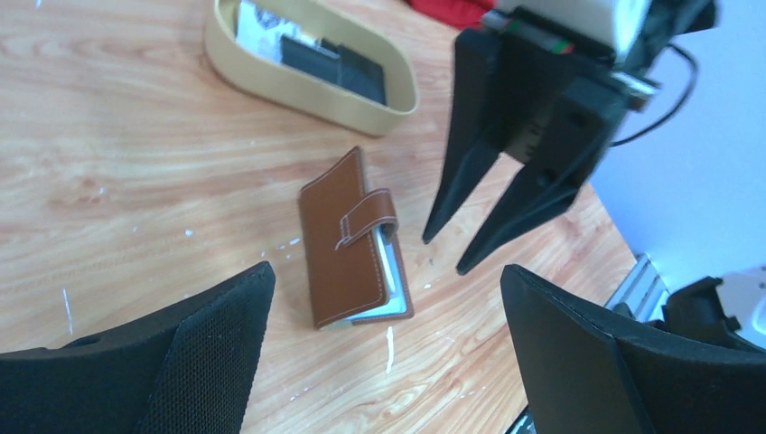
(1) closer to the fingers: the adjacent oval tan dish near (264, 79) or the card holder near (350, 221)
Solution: the card holder
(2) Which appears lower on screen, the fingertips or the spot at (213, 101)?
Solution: the fingertips
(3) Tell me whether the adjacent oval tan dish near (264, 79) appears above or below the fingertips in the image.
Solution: above
